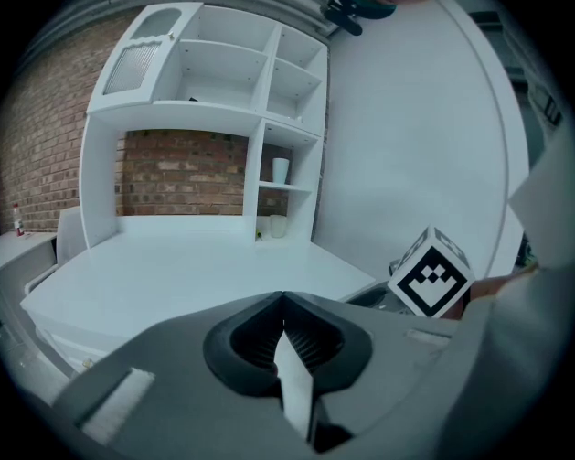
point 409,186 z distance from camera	545 mm.
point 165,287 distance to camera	243 mm.
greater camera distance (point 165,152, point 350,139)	Point 350,139.
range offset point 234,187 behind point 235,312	679 mm.
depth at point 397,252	625 mm.
